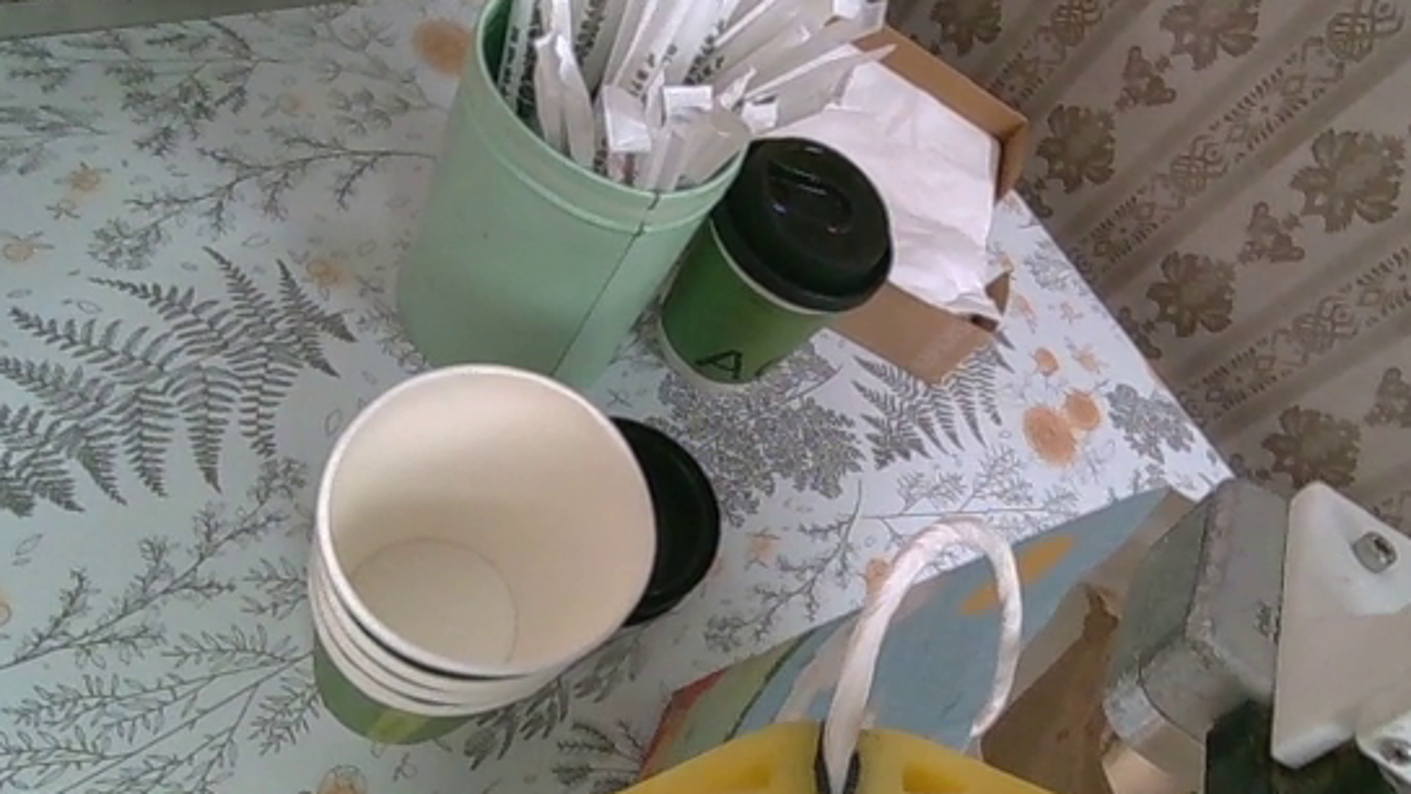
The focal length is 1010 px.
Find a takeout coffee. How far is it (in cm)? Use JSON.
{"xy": [774, 263], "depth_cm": 42.6}
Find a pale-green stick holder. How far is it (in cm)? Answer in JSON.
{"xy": [530, 232], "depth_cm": 36.8}
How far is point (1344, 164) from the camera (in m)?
0.644
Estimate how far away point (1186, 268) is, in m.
0.746
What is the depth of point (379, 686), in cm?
27.8
